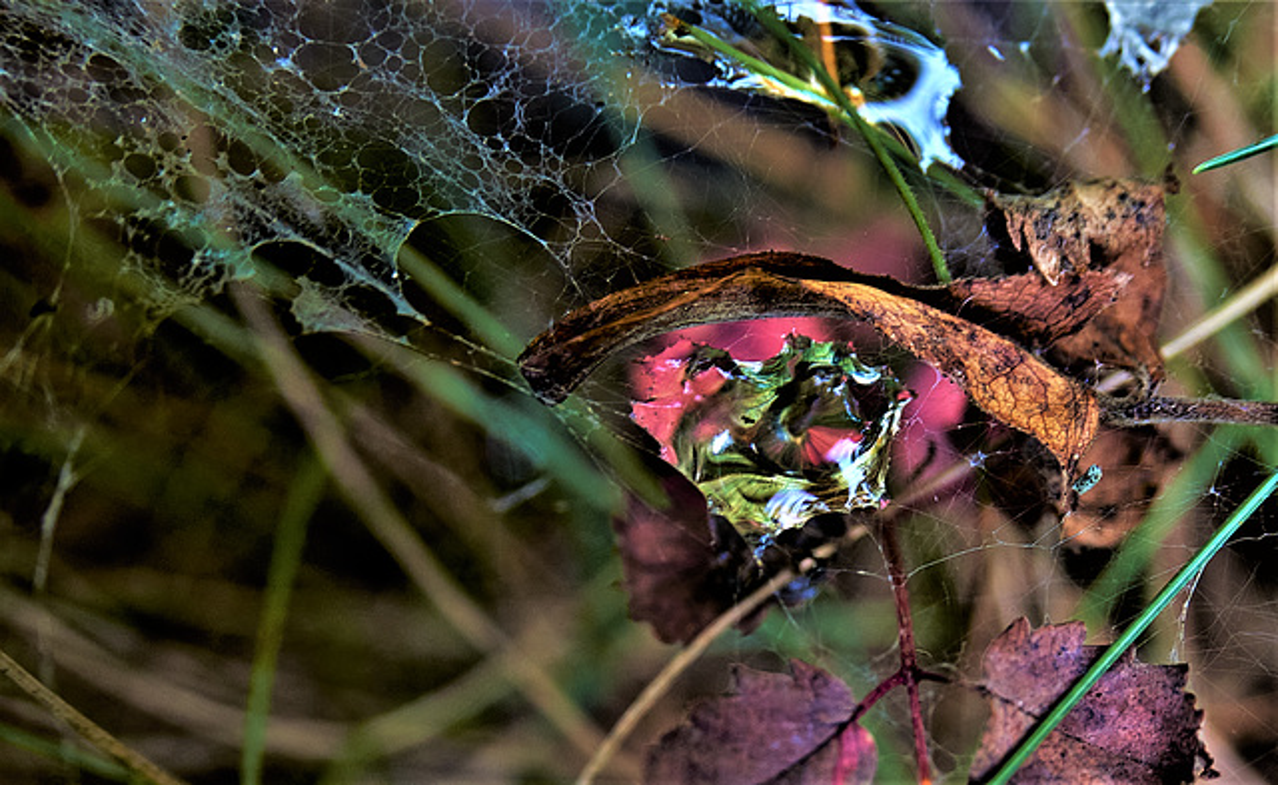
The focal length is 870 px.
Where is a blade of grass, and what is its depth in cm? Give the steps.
Pixel: (400, 528)
Opposite edges: (232, 292), (584, 752)
Apparent size = √((584 - 232)² + (752 - 292)²) = 579 px
Real size ≈ 5.4 cm
Distance from the camera = focal length · real size / apparent size = 870 · 5.4 / 579 = 8.1 cm
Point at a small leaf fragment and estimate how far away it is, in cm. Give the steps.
Pixel: (679, 562)
Opposite edges: (657, 470), (699, 630)
Apparent size = √((699 - 657)² + (630 - 470)²) = 165 px
Real size ≈ 1.5 cm
Distance from the camera = focal length · real size / apparent size = 870 · 1.5 / 165 = 7.9 cm
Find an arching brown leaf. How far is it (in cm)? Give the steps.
Pixel: (823, 296)
Opposite edges: (540, 336), (1095, 396)
Apparent size = √((1095 - 540)² + (396 - 336)²) = 558 px
Real size ≈ 4.0 cm
Distance from the camera = focal length · real size / apparent size = 870 · 4.0 / 558 = 6.2 cm
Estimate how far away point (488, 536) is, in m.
0.08
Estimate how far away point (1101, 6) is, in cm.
7.3
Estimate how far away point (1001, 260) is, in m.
0.06
